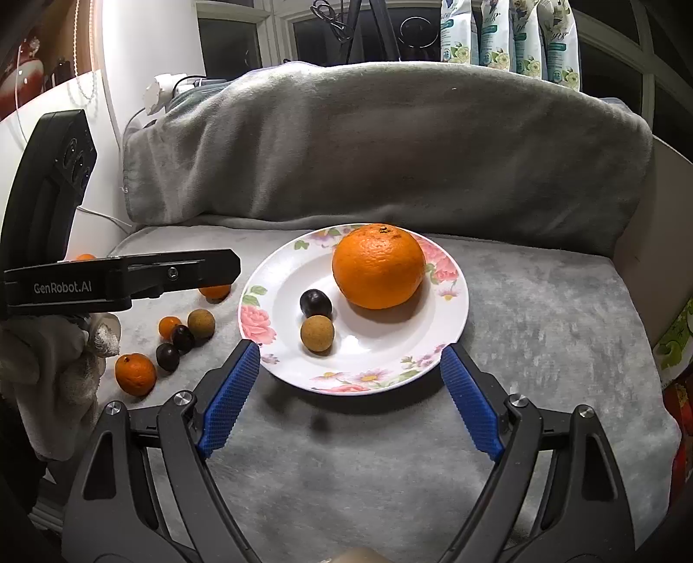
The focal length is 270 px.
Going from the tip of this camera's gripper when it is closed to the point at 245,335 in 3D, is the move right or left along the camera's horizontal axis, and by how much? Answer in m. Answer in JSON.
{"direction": "left", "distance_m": 0.074}

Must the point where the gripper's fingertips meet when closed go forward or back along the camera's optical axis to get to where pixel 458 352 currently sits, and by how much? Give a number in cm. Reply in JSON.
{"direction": "back", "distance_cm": 2.6}

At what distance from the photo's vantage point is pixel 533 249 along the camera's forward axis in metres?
0.254

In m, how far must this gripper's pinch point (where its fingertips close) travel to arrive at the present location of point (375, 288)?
0.066

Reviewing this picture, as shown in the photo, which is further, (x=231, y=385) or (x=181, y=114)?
(x=181, y=114)

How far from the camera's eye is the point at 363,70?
20.9 centimetres

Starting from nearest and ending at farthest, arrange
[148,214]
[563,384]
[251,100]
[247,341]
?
1. [247,341]
2. [563,384]
3. [251,100]
4. [148,214]

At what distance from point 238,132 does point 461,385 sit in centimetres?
34.0

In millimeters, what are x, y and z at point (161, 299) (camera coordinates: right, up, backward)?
(-226, -31, -264)

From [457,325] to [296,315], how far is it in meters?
0.129

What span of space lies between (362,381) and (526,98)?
28.5cm

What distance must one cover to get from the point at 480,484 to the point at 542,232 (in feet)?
0.887

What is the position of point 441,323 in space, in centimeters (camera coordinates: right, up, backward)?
(6.5, -3.5, -17.8)

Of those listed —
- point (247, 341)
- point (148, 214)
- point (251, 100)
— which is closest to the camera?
point (247, 341)

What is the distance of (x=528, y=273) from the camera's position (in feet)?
0.745

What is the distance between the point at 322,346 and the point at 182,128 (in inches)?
13.38

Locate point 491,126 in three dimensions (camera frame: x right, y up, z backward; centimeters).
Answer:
(14.0, 14.4, -20.4)

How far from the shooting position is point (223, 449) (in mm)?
134

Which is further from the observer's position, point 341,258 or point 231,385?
point 341,258

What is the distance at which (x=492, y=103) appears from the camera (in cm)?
18.9

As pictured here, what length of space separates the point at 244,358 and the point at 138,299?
284 mm

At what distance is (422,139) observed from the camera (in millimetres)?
237

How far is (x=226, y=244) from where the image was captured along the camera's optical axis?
33.2 centimetres

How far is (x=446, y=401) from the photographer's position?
15.1 cm

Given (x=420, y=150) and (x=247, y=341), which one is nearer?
(x=247, y=341)

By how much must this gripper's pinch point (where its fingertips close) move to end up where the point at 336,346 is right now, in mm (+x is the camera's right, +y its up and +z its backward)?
(-10, -18, -67)

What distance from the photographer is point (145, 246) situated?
1.218 feet
